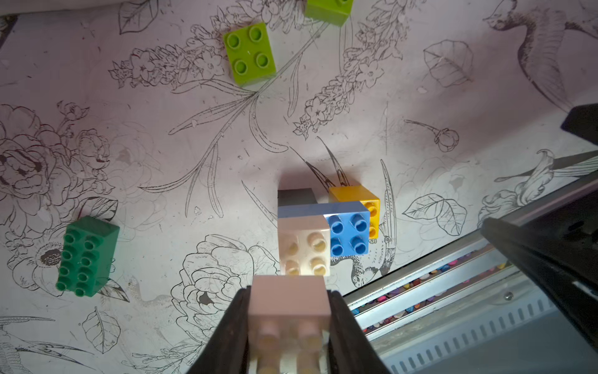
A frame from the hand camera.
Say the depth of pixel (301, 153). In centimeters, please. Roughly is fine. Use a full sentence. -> Pixel (301, 153) appears at a camera distance of 19 centimetres.
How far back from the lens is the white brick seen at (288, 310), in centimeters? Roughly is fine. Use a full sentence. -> The depth of the white brick seen at (288, 310) is 8 centimetres.
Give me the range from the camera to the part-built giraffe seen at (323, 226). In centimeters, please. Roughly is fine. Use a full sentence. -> Looking through the camera, the part-built giraffe seen at (323, 226) is about 13 centimetres away.
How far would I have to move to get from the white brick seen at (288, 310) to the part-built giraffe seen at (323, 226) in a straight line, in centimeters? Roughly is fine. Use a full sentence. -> The white brick seen at (288, 310) and the part-built giraffe seen at (323, 226) sit about 6 centimetres from each other.
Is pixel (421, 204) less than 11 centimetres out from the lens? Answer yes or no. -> No.
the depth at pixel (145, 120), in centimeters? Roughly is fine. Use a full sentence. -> In this image, the depth of pixel (145, 120) is roughly 18 centimetres.
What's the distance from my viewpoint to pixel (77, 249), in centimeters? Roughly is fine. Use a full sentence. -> The camera sees pixel (77, 249) at a depth of 18 centimetres.
